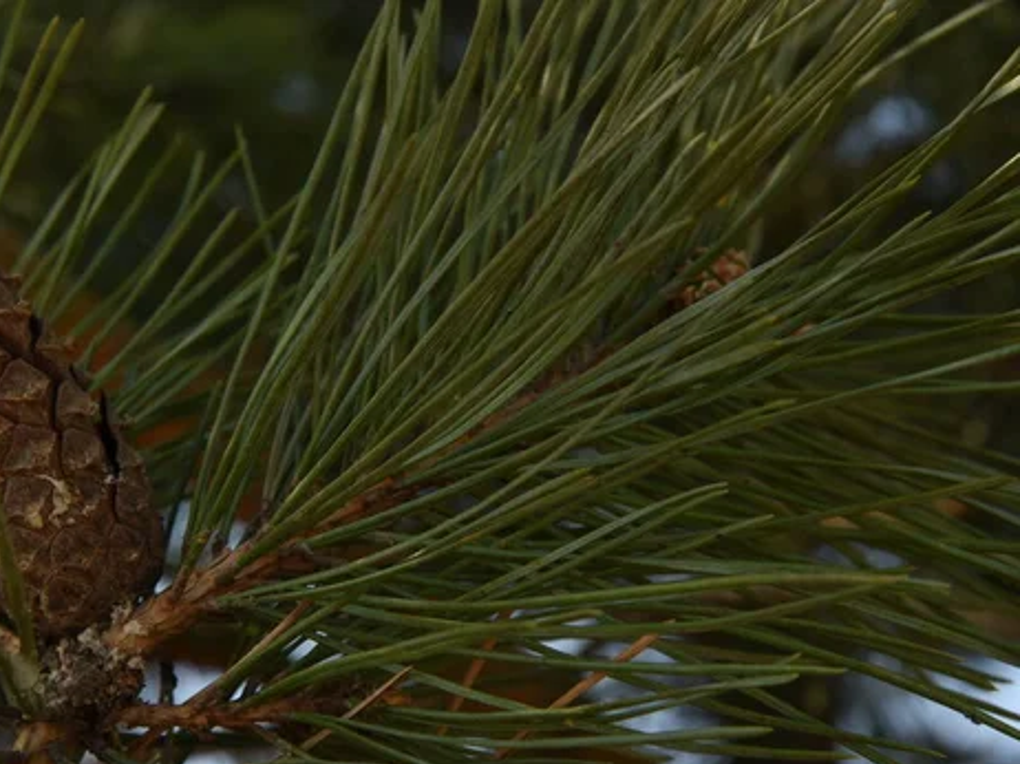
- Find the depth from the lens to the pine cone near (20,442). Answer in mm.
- 366 mm
